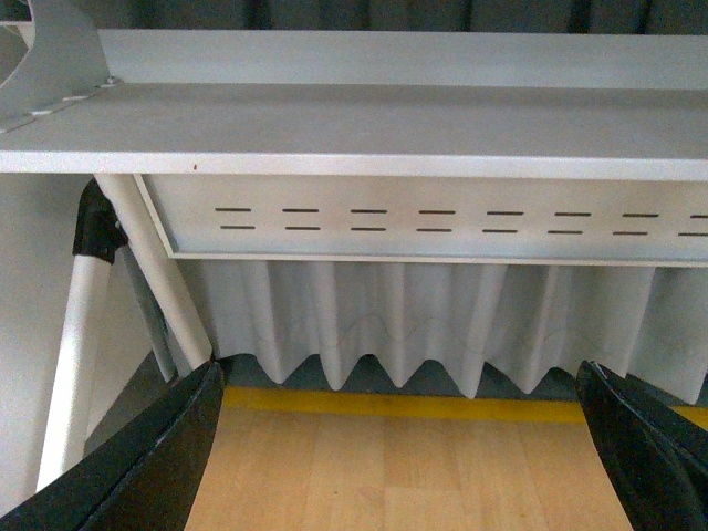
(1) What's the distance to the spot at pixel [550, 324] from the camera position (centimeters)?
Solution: Approximately 74.0 cm.
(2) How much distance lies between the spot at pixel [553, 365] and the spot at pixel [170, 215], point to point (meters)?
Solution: Roughly 0.673 m.
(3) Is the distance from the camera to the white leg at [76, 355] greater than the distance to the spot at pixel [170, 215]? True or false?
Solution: false
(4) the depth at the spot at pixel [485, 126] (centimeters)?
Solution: I'd say 45.5 cm.
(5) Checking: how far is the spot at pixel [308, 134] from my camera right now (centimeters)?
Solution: The depth is 43.3 cm.
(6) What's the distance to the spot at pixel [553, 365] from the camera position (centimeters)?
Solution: Roughly 78.1 cm.
